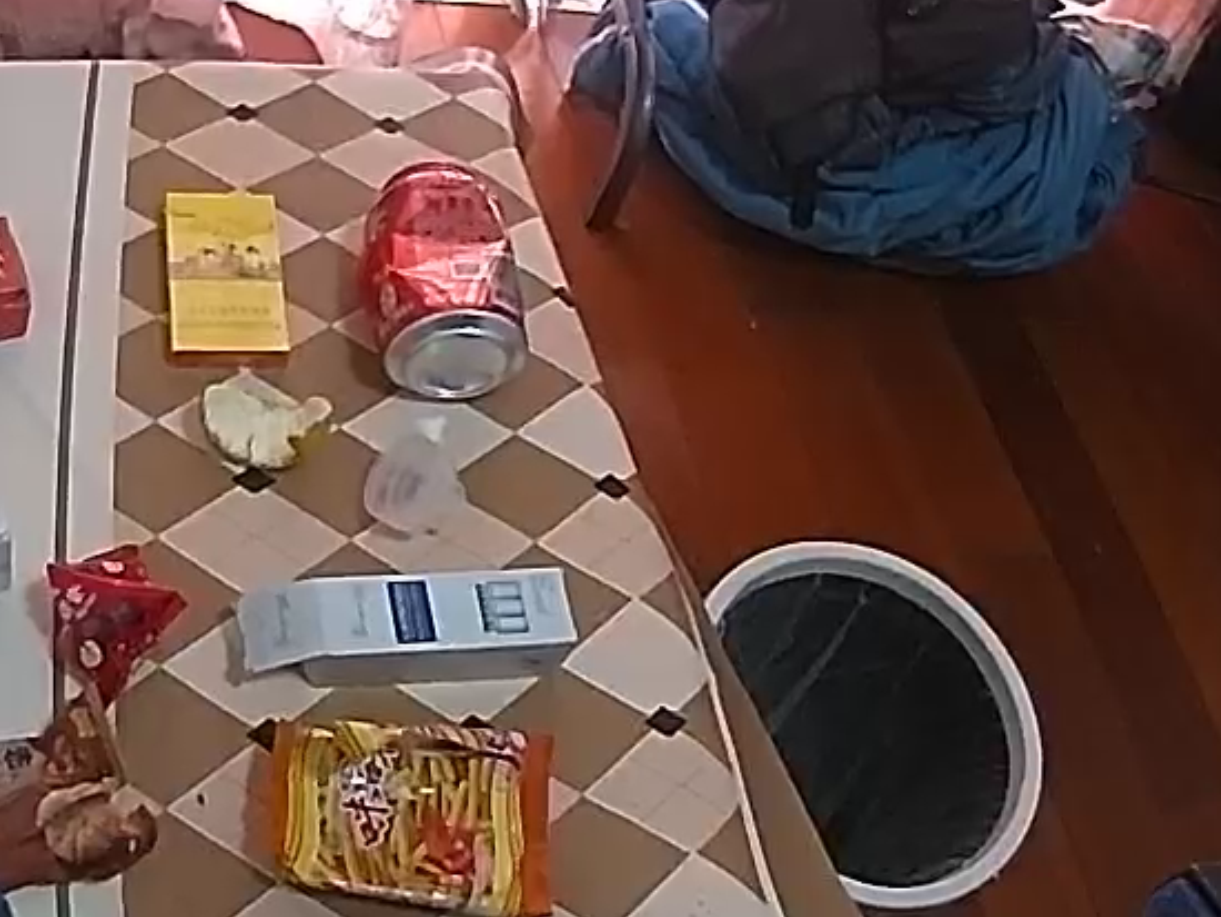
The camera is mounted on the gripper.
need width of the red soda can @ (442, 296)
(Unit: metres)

Around 0.071 m, I'd say.

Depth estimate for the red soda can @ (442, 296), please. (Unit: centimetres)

59.3 cm.

